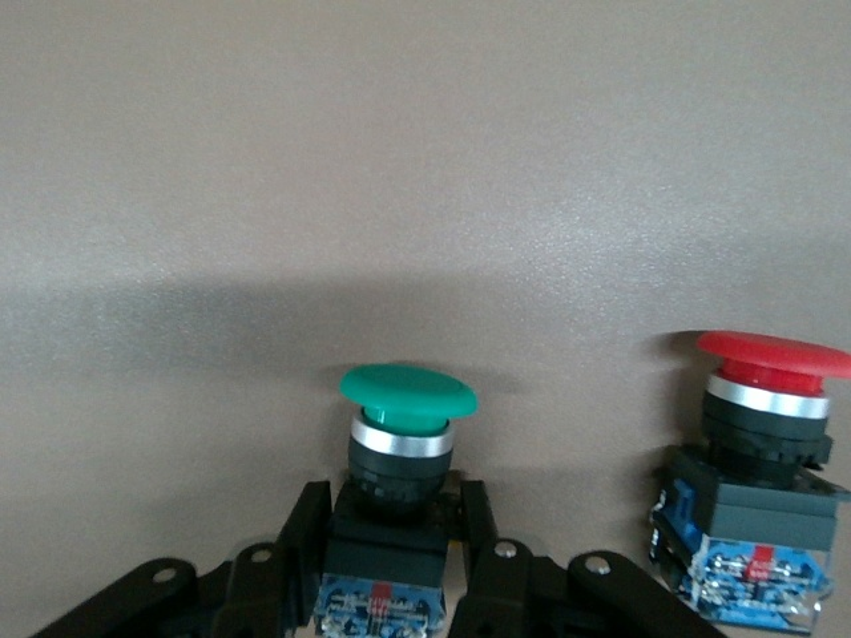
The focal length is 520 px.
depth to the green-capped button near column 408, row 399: 13.1 centimetres
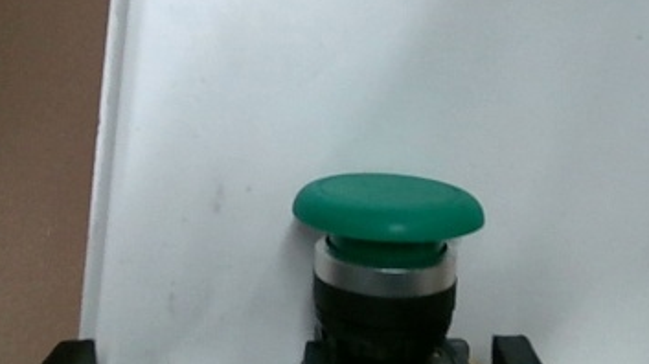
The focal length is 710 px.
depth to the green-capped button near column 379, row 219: 13.1 centimetres
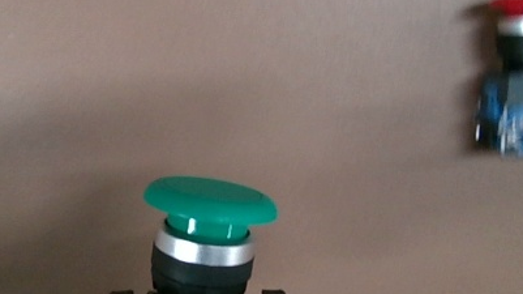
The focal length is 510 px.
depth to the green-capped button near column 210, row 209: 13.3 centimetres
